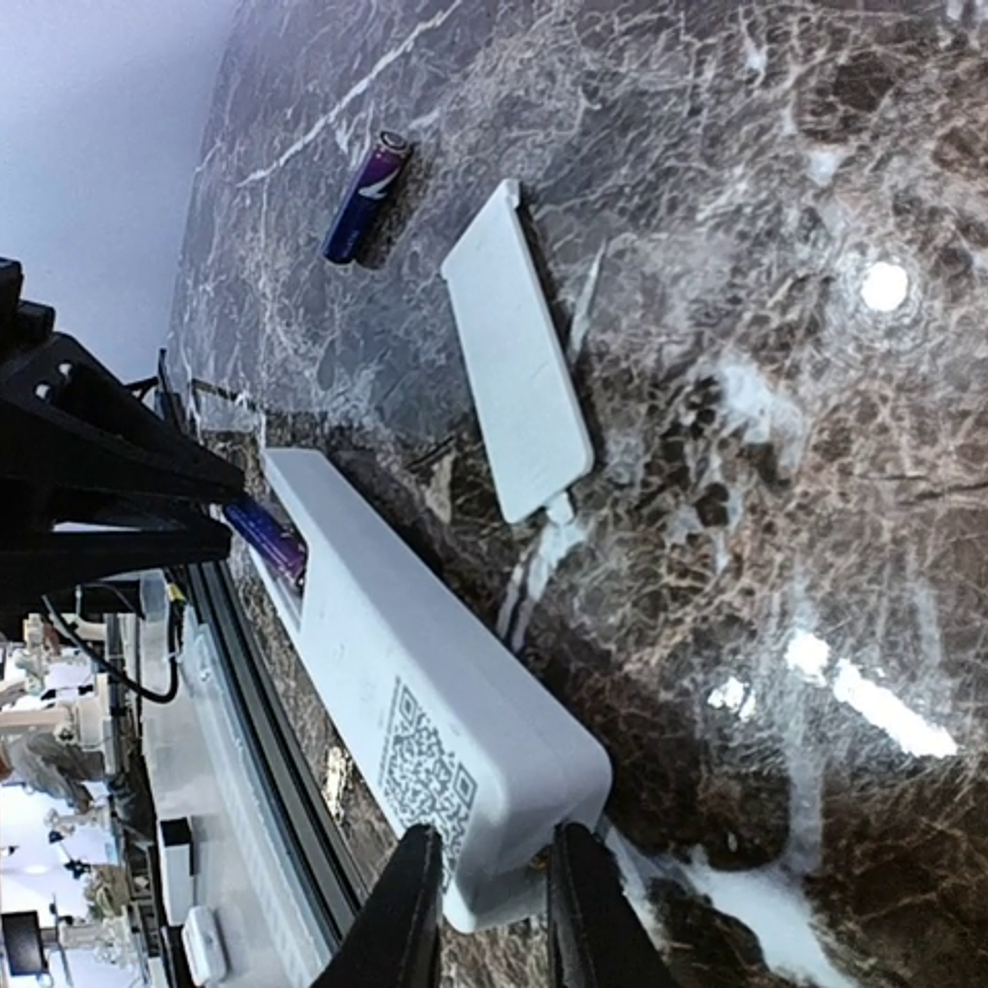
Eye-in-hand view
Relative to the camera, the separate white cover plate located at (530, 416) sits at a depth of 0.117 m.
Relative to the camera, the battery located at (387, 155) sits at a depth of 0.165 m.
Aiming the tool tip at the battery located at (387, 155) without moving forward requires 0.028 m left and 0.095 m up.
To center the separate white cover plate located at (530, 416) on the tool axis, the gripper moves 0.005 m right and 0.049 m up.
